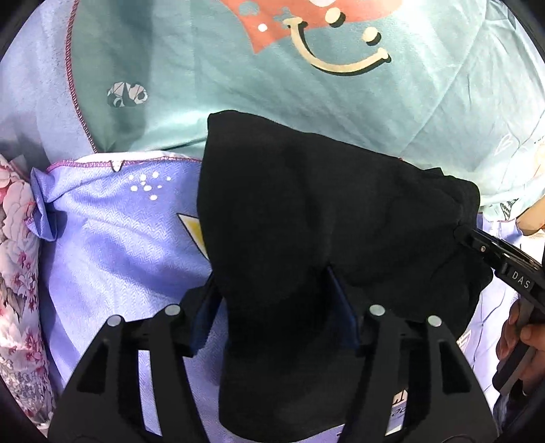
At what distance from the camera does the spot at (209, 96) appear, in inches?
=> 7.3 in
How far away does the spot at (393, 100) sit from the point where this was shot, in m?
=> 0.151 m
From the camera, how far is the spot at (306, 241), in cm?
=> 12.0 cm
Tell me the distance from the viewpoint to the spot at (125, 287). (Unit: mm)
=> 131 mm
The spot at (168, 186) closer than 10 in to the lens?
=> yes
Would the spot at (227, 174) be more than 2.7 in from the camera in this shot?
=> yes
